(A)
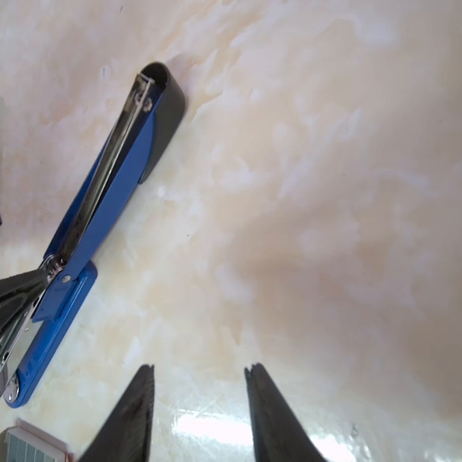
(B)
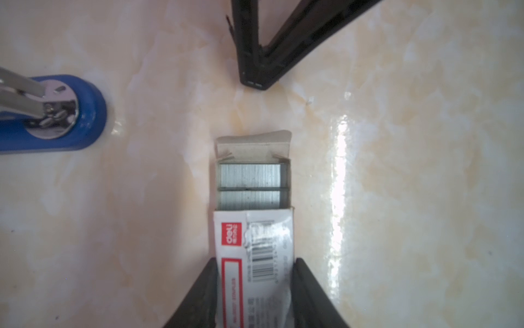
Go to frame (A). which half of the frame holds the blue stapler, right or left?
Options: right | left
left
